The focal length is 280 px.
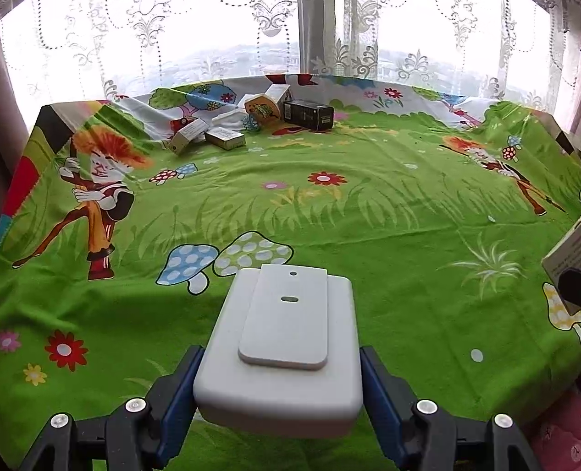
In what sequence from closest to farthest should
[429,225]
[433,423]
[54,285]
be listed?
[433,423]
[54,285]
[429,225]

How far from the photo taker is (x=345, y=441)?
0.357 ft

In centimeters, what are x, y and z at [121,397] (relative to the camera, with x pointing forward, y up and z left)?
(12.3, -9.1, 9.9)

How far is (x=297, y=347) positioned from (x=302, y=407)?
2.4 centimetres

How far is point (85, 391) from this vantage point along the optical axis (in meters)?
0.12

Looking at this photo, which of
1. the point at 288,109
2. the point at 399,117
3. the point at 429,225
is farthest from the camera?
the point at 399,117

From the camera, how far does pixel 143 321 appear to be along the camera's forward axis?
0.16 m

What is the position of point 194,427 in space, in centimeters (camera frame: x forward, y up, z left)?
(11.5, -9.7, 4.9)

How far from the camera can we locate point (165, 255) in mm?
215

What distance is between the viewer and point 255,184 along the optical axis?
296 mm

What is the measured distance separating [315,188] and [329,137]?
0.558ft

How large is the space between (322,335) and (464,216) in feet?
0.77

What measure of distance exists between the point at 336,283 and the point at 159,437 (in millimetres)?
105

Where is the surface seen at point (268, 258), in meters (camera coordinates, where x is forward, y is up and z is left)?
(0.203, -0.017, 0.016)

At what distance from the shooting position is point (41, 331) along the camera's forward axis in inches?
5.23

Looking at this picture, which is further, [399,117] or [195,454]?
[399,117]

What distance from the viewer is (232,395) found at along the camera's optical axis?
81 mm

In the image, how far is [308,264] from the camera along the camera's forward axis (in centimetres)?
19.9

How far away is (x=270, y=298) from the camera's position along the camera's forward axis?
122 mm

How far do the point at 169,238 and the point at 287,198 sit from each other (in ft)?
0.38

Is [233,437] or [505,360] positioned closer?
[233,437]

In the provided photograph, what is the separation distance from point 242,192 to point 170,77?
1.401ft
